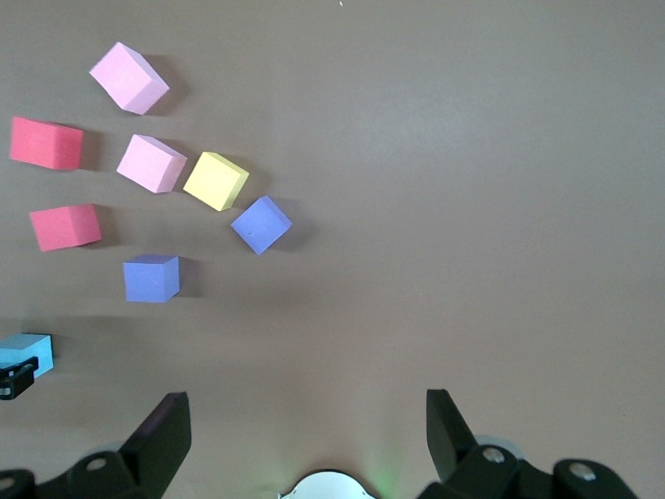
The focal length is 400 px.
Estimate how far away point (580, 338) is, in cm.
66.9
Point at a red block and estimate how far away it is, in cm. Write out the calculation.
Location: (45, 145)
Endpoints: (41, 165), (49, 123)
Apparent size = sqrt((49 - 41)^2 + (165 - 123)^2) = 43 px
Actual size: about 6.1 cm
Depth = focal length * actual size / apparent size = 400 * 6.1 / 43 = 56.7 cm
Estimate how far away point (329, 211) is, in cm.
63.4
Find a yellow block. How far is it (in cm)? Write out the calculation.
Location: (215, 181)
Endpoints: (203, 201), (228, 161)
Apparent size = sqrt((228 - 203)^2 + (201 - 161)^2) = 47 px
Actual size: about 6.7 cm
Depth = focal length * actual size / apparent size = 400 * 6.7 / 47 = 57.0 cm
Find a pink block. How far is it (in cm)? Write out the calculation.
Location: (68, 226)
Endpoints: (62, 206), (69, 246)
Apparent size = sqrt((69 - 62)^2 + (246 - 206)^2) = 41 px
Actual size: about 5.9 cm
Depth = focal length * actual size / apparent size = 400 * 5.9 / 41 = 57.6 cm
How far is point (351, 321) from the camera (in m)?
0.670
